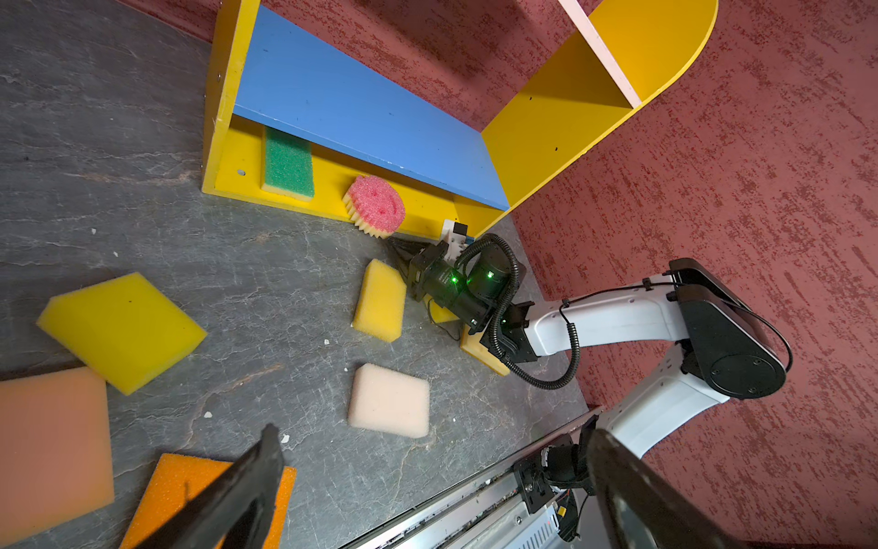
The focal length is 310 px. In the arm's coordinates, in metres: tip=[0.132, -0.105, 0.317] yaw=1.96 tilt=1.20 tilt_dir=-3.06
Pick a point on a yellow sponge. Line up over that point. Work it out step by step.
Yellow sponge: pixel (114, 321)
Going straight down, the gripper lands at: (227, 494)
Gap right in the image ≈ -0.131 m
Gap up in the image ≈ 0.110 m
Image right, in the arm's axes = (cos(yaw), sin(yaw)) = (cos(1.96), sin(1.96)) = (-0.379, 0.925)
Image up, in the arm's axes = (-sin(yaw), cos(yaw)) = (-0.925, -0.379)
Move = gap right · image right + gap up · image up = -0.131 · (-0.379, 0.925) + 0.110 · (-0.925, -0.379) = (-0.052, -0.163) m
New position = tip + move = (0.132, -0.105) + (-0.052, -0.163) = (0.080, -0.268) m
Distance to move = √((-0.052)² + (-0.163)²) = 0.171 m
Lined up before moving (within 0.02 m)? 0.171 ≥ 0.02, so no
